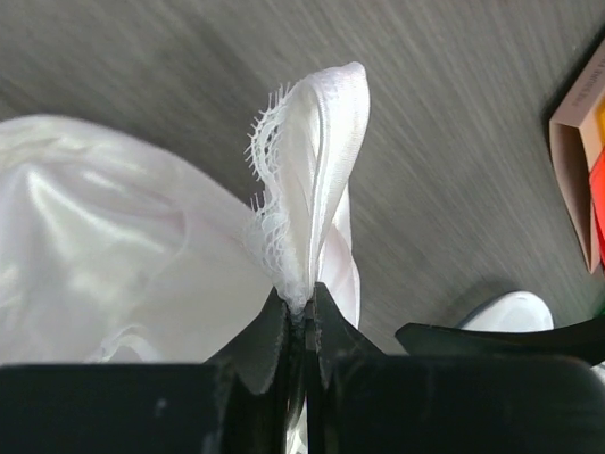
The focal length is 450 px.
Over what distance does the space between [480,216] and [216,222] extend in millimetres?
209

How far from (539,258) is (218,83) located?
0.33 meters

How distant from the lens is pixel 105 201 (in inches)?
6.92

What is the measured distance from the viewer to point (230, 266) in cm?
21.1

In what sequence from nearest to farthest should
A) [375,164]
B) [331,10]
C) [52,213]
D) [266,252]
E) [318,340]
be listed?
[318,340] < [266,252] < [52,213] < [331,10] < [375,164]

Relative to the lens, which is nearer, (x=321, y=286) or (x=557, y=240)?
(x=321, y=286)

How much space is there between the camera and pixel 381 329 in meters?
0.30

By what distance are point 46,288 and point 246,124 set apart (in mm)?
106

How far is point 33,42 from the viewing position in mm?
152

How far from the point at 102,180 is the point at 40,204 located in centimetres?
2.3

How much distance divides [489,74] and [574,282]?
0.28m

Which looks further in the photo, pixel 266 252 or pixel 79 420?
pixel 266 252

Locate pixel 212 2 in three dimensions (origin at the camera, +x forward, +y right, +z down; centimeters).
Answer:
(18.0, -3.6, -9.0)

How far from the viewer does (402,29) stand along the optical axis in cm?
23.7

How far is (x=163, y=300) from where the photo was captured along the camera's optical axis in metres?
0.20

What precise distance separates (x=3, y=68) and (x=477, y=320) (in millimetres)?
321

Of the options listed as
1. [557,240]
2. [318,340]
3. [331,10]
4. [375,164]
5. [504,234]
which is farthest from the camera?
[557,240]

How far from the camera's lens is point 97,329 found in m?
0.19

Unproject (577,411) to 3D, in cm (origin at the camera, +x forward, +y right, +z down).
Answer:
(3.1, 2.0, 1.3)

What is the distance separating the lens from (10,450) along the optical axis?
0.097ft

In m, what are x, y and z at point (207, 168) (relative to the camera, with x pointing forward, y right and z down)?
(0.198, -0.042, -0.026)

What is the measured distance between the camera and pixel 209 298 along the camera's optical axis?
0.21 m

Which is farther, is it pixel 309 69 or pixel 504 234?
pixel 504 234
